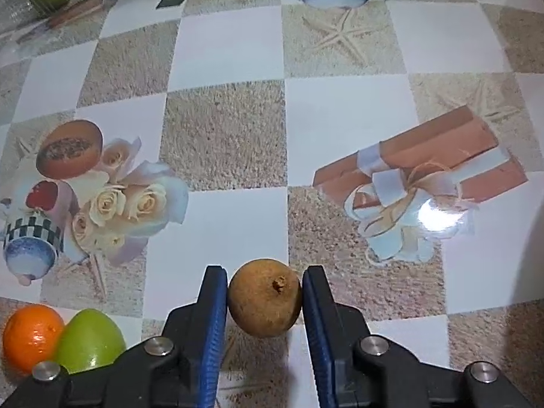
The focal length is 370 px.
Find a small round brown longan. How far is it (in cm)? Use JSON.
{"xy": [263, 288], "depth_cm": 11.2}
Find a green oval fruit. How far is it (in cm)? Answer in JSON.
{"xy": [89, 342], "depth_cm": 12.4}
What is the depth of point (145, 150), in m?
0.19
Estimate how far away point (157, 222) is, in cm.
17.0
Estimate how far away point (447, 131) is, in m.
0.16
